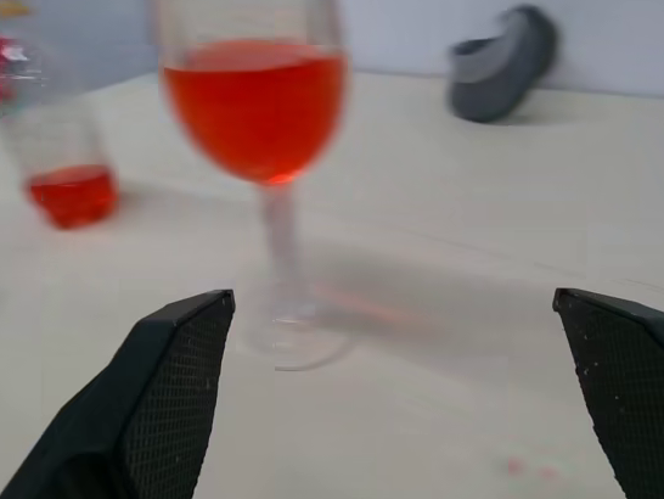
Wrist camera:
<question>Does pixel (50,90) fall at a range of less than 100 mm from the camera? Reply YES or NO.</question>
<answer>NO</answer>
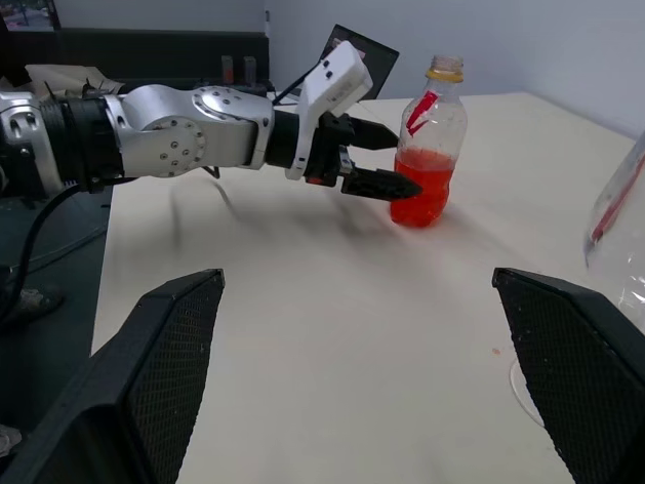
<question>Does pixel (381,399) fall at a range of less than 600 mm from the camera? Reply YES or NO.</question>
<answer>YES</answer>
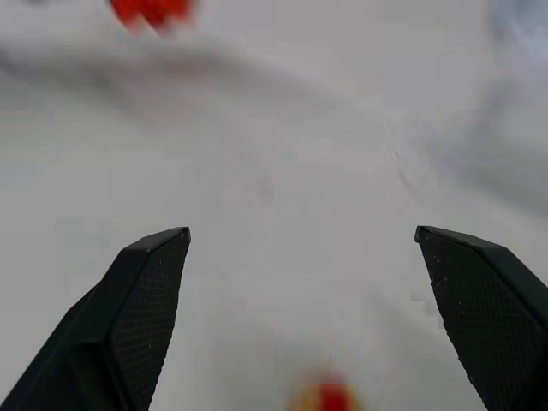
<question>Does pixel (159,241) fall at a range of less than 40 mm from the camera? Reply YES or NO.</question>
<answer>NO</answer>
